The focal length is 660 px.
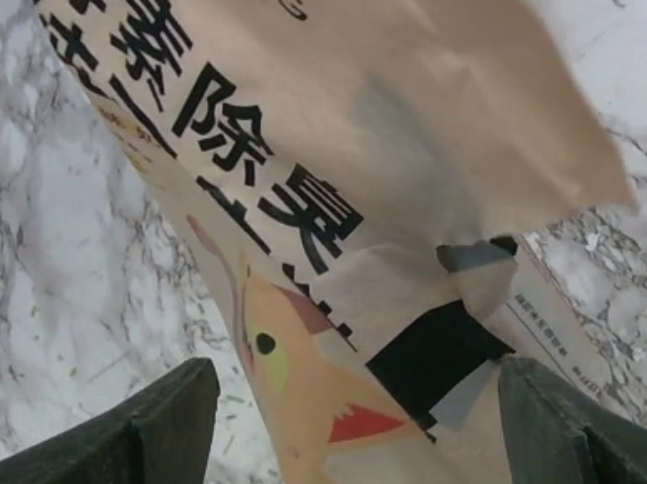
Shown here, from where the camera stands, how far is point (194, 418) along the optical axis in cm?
13.0

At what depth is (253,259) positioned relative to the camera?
17.1 centimetres

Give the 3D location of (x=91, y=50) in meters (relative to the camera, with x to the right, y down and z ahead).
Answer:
(-0.052, -0.043, 0.157)

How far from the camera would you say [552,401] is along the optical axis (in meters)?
0.106

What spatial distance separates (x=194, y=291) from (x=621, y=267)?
222 millimetres

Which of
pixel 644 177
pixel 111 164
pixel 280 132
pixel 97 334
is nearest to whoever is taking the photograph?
pixel 280 132

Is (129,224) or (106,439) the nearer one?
(106,439)

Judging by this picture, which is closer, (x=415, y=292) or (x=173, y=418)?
(x=173, y=418)

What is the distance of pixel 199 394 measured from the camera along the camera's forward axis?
0.134m

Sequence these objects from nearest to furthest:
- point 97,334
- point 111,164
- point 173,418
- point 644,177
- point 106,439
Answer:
point 106,439, point 173,418, point 644,177, point 97,334, point 111,164

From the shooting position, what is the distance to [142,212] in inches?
15.90

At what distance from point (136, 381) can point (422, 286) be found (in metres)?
0.263

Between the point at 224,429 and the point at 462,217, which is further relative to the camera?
the point at 224,429

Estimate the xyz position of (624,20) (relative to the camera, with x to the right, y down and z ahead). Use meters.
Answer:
(0.150, -0.111, 0.322)

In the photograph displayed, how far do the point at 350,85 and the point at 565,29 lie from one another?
0.818 ft

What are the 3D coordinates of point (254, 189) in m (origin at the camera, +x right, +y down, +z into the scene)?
(-0.015, -0.011, 0.150)

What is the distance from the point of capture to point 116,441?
95 millimetres

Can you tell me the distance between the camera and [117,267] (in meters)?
0.398

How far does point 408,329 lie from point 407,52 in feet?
0.202

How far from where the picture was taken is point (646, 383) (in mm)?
265

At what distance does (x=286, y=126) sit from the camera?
13.6 centimetres

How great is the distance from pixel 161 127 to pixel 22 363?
304mm
